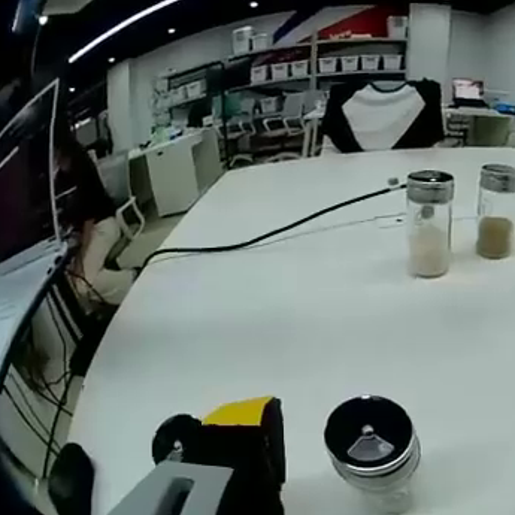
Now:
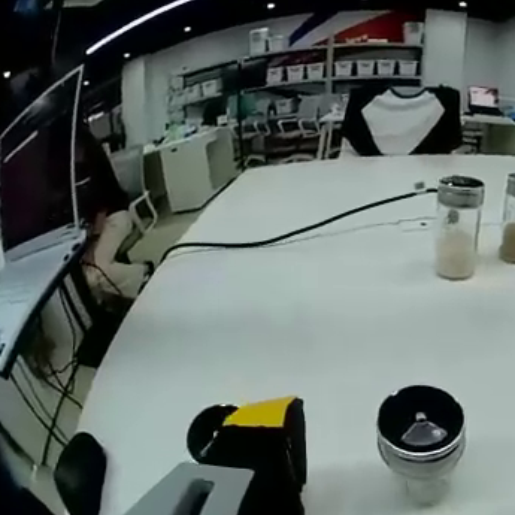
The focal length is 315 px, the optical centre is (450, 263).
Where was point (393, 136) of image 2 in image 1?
[373, 131]
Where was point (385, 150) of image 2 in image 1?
[366, 145]
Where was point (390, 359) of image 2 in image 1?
[358, 362]
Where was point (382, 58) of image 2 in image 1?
[366, 54]
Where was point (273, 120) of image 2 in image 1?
[259, 119]
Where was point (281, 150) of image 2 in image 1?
[267, 148]
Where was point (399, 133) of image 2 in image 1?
[379, 128]
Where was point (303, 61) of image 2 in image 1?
[287, 59]
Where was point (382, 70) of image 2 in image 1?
[367, 65]
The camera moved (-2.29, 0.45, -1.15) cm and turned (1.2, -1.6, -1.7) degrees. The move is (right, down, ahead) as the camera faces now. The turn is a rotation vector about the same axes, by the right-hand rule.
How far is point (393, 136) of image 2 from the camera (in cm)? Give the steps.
Same point in image 1: (373, 131)
Lens distortion: too large to triangulate
Depth ≈ 110.6 cm
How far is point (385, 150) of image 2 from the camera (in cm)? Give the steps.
Same point in image 1: (366, 145)
Lens distortion: too large to triangulate
Depth ≈ 111.1 cm
